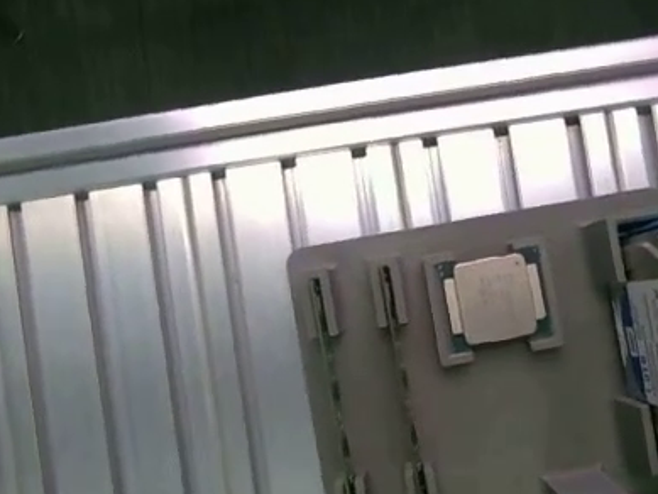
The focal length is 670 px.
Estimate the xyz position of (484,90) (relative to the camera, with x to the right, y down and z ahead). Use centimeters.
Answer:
(8.8, -8.8, 37.6)

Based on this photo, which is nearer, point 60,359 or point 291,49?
point 60,359

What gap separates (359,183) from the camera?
0.375 meters

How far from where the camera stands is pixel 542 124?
367 millimetres

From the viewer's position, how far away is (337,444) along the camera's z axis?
0.351 meters

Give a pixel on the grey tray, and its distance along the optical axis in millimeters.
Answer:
[508,423], 343 millimeters

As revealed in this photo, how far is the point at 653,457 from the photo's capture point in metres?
0.300

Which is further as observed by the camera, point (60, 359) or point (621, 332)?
point (60, 359)

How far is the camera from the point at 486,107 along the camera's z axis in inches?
14.59

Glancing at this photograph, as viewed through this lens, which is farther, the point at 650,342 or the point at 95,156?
the point at 95,156

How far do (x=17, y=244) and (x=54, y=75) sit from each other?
1.007 metres

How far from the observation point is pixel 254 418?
0.365m

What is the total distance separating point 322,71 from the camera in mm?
1242

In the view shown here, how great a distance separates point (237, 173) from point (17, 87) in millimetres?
1082

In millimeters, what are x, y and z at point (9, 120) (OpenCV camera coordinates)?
(-592, -232, 1284)

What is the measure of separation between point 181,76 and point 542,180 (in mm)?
1018

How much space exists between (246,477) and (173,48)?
1.063m

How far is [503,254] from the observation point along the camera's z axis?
13.88 inches
